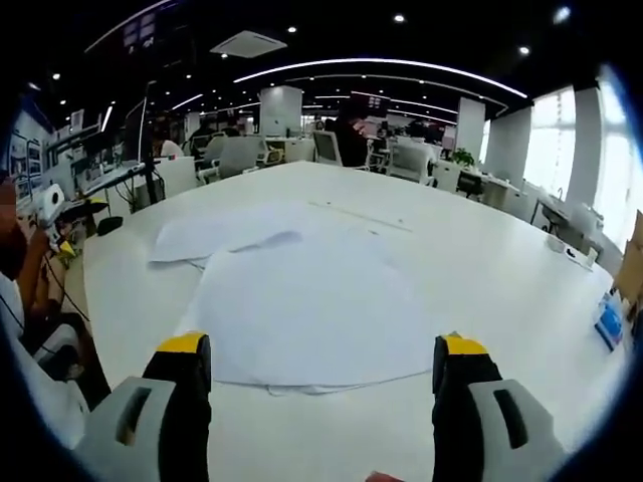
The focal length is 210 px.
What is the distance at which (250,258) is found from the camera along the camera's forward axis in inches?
12.80

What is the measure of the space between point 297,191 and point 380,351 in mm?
552

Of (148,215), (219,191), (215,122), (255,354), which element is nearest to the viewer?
(255,354)

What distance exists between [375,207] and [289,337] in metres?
0.450

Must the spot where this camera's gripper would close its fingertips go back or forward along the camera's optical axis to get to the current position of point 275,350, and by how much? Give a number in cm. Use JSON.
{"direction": "forward", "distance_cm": 6.4}

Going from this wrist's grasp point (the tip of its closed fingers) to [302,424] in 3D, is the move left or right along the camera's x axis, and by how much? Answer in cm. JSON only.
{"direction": "left", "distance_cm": 2.7}

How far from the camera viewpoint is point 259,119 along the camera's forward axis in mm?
4982

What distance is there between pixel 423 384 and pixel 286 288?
0.669ft

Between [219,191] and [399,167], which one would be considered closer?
[219,191]

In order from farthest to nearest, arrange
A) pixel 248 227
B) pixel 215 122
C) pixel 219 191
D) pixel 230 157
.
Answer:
pixel 215 122
pixel 230 157
pixel 219 191
pixel 248 227

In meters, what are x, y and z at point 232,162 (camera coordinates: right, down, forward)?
(-0.953, -0.878, 2.005)

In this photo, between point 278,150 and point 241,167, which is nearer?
point 241,167

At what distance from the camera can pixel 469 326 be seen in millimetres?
216

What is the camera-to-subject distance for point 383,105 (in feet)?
8.205

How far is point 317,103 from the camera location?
5.201 m

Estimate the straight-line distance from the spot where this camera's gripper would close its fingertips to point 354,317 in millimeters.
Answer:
117

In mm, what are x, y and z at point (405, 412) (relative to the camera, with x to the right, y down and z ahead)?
(75, 152, 135)

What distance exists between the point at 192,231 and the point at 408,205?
0.592m

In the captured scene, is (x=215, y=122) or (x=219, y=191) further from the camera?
(x=215, y=122)

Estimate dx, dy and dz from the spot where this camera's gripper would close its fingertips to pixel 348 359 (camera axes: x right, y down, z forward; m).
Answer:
(0.015, 0.061, 0.060)

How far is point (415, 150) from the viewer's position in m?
2.008

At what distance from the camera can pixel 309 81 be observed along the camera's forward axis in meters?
4.764

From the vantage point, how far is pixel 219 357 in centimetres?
17.3

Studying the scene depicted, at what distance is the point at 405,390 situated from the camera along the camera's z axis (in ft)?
0.510

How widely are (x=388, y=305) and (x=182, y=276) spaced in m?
0.303

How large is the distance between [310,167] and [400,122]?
595.3 centimetres

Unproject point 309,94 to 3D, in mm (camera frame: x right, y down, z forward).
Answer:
(-346, -4396, 5101)
